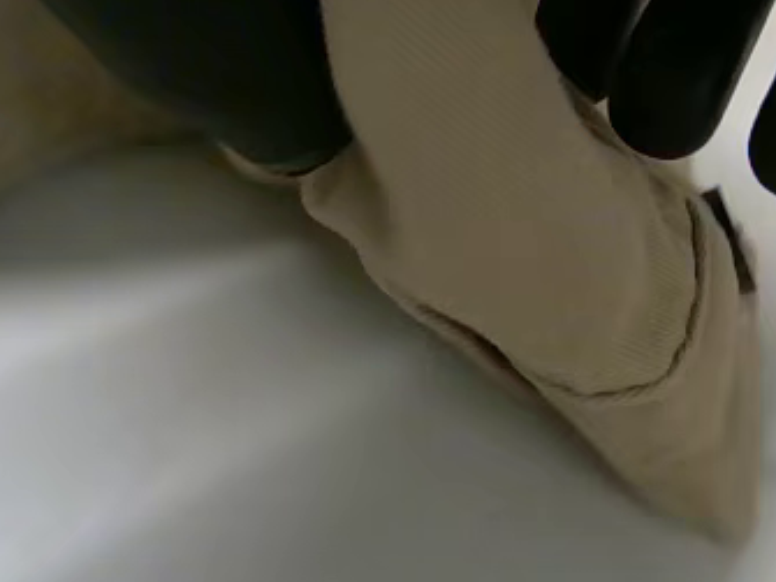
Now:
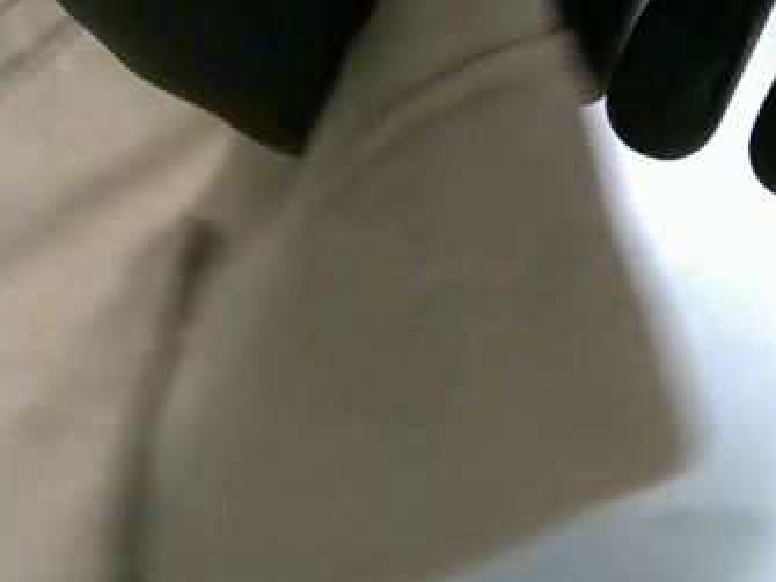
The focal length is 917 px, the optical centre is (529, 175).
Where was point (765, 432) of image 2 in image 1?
out of view
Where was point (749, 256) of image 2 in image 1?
out of view
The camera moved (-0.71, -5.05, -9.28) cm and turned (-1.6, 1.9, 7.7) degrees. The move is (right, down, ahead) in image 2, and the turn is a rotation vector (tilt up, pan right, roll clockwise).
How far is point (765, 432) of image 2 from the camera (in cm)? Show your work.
In image 1: out of view, so can't triangulate
Depth by eye ~ 26.9 cm
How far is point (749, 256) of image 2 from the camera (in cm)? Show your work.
In image 1: out of view, so can't triangulate
Depth by eye ~ 34.0 cm
